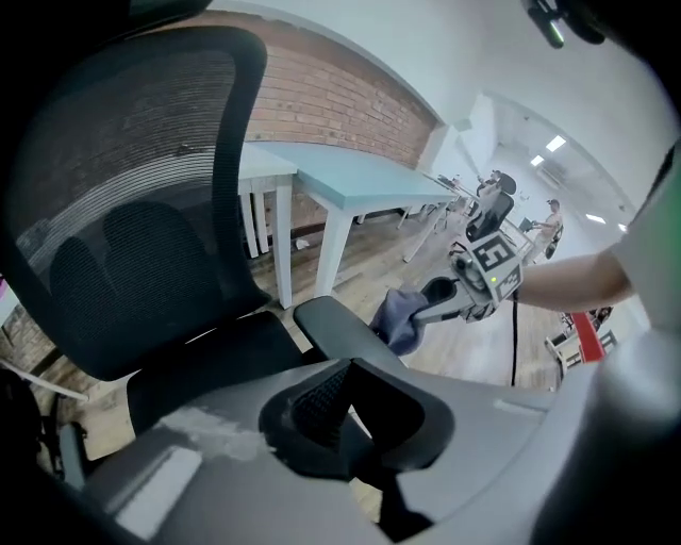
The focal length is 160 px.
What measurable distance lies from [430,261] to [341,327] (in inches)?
69.21

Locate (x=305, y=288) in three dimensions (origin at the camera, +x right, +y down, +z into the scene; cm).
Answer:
(-26.7, 5.5, 103.8)

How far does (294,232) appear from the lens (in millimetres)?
1267

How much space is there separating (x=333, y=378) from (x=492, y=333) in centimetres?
193.5

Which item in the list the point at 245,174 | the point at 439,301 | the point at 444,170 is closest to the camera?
the point at 439,301

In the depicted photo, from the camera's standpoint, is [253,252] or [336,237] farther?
[253,252]

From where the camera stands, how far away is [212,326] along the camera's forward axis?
0.878 feet

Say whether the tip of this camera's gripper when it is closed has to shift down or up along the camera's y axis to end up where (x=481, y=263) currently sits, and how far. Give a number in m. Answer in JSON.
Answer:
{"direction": "up", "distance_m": 0.079}

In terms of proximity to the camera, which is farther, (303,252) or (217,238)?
(303,252)

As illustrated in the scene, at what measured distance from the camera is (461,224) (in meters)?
3.214

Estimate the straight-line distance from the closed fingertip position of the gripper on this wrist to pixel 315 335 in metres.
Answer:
0.120

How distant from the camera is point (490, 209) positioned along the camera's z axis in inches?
51.90

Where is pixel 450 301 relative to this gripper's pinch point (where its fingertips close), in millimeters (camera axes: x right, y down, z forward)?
(153, -21, 112)

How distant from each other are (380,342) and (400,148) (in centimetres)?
191.9

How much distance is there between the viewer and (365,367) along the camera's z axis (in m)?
0.092

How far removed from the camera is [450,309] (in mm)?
218

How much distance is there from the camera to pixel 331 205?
38.2cm

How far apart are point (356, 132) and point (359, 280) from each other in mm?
1141

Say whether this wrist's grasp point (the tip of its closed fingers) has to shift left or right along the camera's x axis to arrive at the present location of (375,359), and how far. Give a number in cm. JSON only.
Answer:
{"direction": "right", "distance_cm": 3.2}

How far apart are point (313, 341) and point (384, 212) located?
2160mm

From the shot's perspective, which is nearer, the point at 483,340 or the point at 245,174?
the point at 245,174

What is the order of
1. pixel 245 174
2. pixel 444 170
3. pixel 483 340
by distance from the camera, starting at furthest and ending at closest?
pixel 444 170, pixel 483 340, pixel 245 174

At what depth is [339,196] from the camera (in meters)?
0.329

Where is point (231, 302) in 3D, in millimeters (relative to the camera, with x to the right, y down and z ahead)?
(-214, 41, 260)

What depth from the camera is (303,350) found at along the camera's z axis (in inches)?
31.10

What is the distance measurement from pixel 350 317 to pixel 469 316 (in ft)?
0.667

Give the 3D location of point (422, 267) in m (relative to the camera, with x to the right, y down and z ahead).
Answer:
(0.788, -0.135, 1.562)
